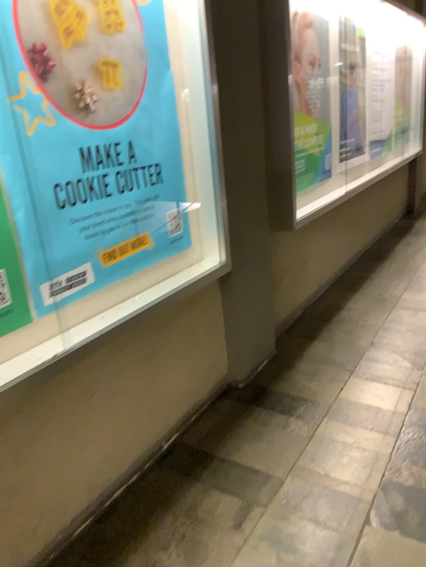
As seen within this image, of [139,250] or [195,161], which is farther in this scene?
[195,161]

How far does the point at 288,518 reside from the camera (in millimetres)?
1709

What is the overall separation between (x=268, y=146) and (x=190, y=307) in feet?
3.27

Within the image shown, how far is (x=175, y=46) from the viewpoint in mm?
1899

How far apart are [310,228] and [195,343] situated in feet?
5.09

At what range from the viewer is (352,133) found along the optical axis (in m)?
3.94

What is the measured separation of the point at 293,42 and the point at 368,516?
237cm

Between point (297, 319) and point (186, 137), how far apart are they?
1780 mm

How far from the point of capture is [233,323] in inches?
98.0

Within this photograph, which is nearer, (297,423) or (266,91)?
(297,423)

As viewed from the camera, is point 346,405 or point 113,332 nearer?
point 113,332

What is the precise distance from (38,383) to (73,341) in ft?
0.70

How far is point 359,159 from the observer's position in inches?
162

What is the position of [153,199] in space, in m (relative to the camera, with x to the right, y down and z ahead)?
(-0.23, -0.31, 1.87)

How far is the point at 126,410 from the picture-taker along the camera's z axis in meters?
1.92

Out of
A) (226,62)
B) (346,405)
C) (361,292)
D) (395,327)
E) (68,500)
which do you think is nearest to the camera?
(68,500)

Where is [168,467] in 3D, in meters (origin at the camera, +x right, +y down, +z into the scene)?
(-0.19, 0.82, 2.02)

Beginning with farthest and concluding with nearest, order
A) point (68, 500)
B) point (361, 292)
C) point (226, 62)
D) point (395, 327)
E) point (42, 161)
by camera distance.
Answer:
point (361, 292) > point (395, 327) > point (226, 62) > point (68, 500) > point (42, 161)

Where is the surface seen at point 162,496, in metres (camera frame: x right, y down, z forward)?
(-0.20, 0.87, 1.87)

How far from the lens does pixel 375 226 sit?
15.6 feet

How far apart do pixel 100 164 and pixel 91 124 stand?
5.2 inches

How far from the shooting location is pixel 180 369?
2225 mm

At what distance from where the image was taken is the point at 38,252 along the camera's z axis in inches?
56.5
